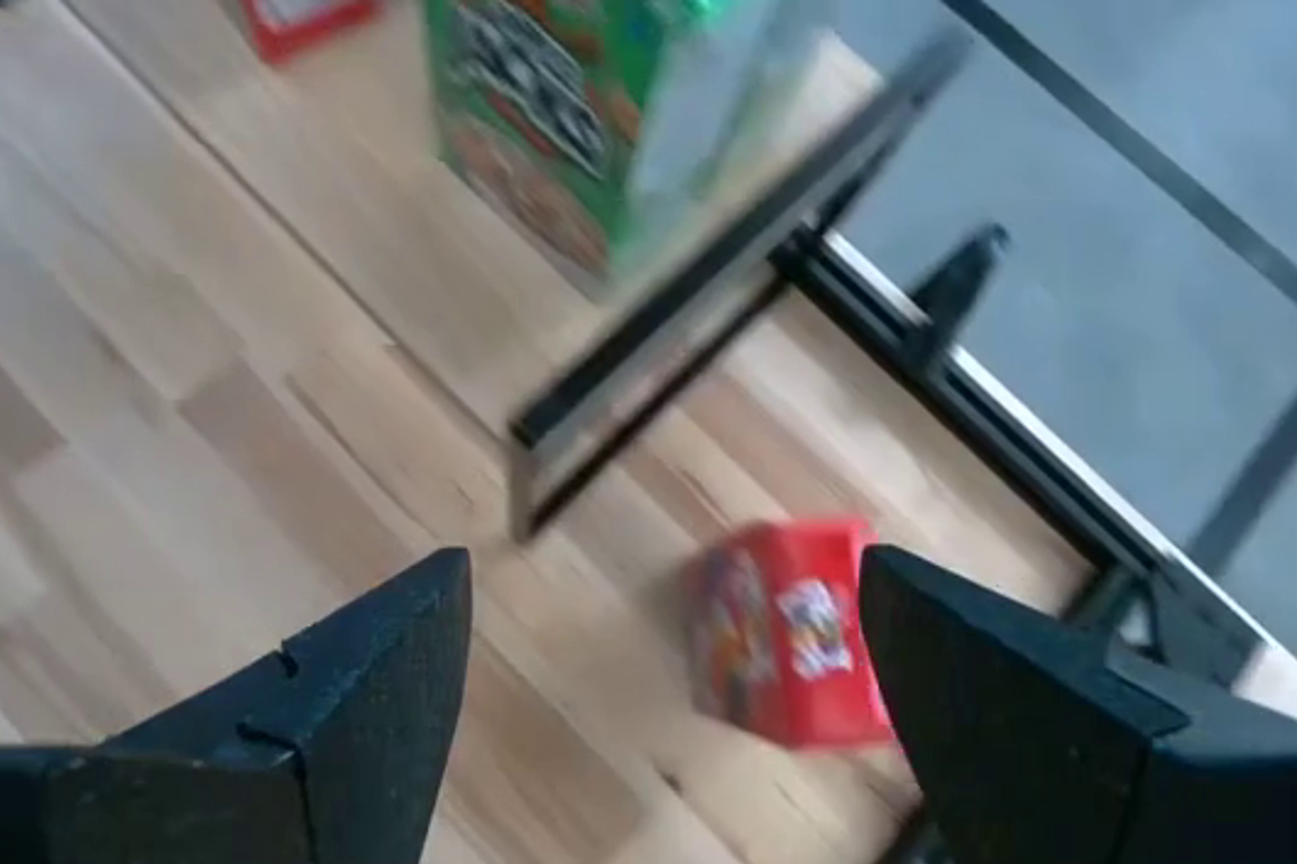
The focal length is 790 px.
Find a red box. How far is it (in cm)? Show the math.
Pixel: (784, 671)
Edge pixels: (778, 525), (796, 745)
Apparent size = sqrt((796 - 778)**2 + (745 - 525)**2) = 221 px
Physical size ~ 7.0 cm
Distance = focal length * physical size / apparent size = 790 * 7.0 / 221 = 25.0 cm
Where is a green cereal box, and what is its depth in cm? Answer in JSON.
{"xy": [588, 86], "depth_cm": 16.9}
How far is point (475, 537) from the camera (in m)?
0.374
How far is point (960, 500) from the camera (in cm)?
40.9
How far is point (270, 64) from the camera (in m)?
0.260
